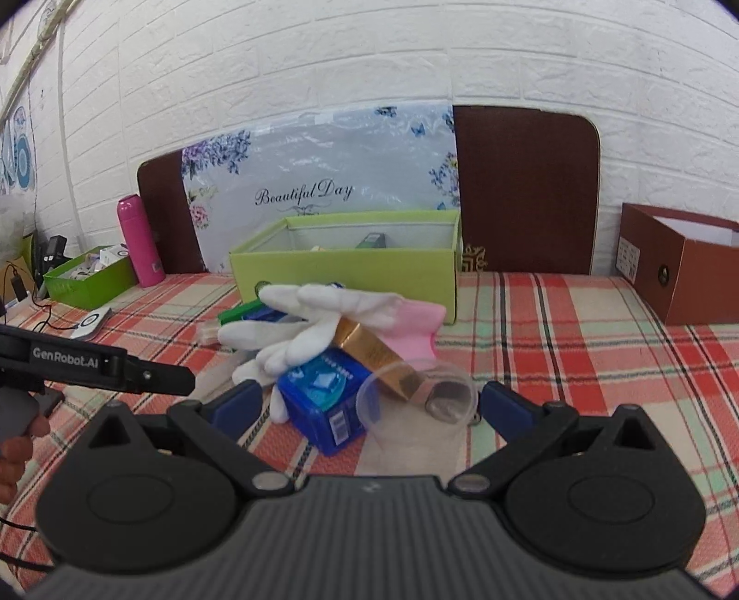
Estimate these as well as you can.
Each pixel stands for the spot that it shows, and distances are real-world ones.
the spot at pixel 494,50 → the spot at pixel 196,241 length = 615 mm
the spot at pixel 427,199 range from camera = 471 mm
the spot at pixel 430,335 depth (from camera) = 325 mm
